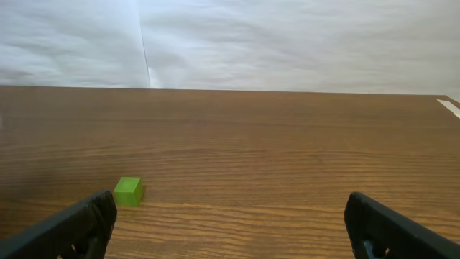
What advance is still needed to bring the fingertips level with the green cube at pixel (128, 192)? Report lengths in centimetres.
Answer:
15.3 cm
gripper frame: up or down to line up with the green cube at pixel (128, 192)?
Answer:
down
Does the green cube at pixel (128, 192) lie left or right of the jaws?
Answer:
left
